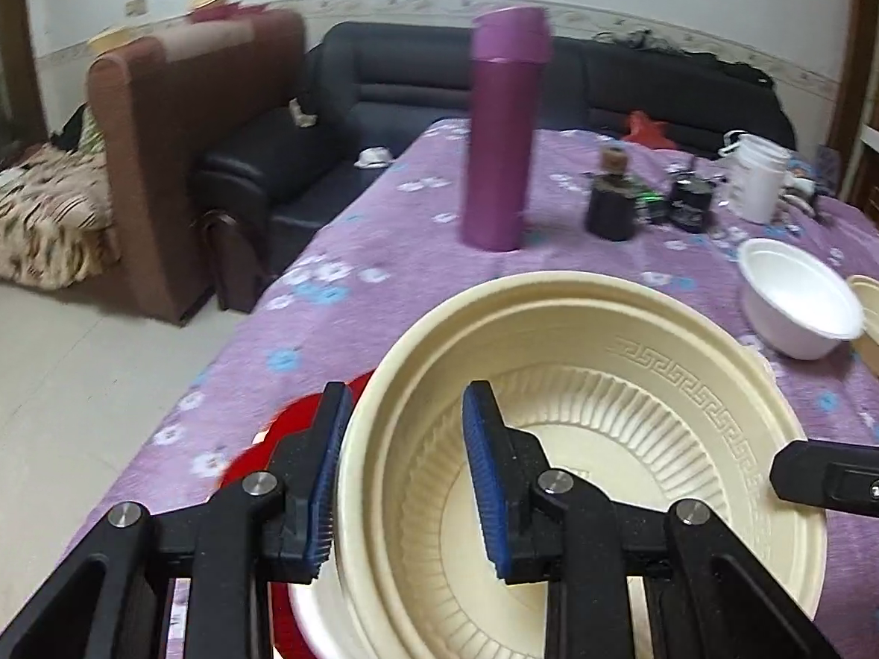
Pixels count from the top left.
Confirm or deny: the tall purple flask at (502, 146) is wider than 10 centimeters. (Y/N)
N
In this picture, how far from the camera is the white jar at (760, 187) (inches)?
19.0 inches
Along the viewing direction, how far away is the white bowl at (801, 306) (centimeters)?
33.9 centimeters
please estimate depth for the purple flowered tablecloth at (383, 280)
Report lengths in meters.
0.379 meters
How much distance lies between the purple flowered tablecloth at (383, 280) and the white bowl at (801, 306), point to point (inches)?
16.6 inches
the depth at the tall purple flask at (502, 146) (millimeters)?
384 millimeters
